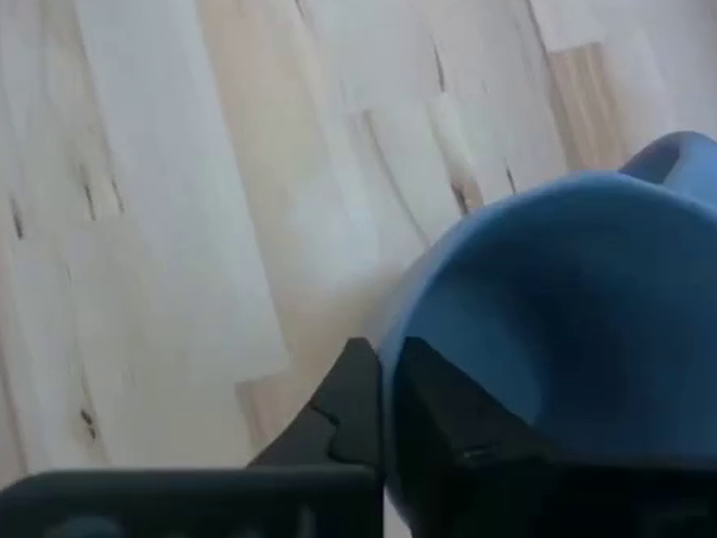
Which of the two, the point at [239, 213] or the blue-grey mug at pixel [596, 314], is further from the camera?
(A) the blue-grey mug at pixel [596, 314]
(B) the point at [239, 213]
(B) the point at [239, 213]
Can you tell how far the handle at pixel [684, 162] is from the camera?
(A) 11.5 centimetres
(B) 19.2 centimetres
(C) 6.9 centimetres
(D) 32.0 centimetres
(A) 11.5 centimetres
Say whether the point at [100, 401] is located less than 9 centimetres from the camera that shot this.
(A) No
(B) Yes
(A) No
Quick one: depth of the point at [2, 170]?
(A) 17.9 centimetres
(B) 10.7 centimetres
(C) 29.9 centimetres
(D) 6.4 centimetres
(A) 17.9 centimetres
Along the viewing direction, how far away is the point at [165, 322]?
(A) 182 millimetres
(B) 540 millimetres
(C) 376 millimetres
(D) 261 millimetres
(A) 182 millimetres
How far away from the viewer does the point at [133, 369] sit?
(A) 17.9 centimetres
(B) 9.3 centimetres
(A) 17.9 centimetres
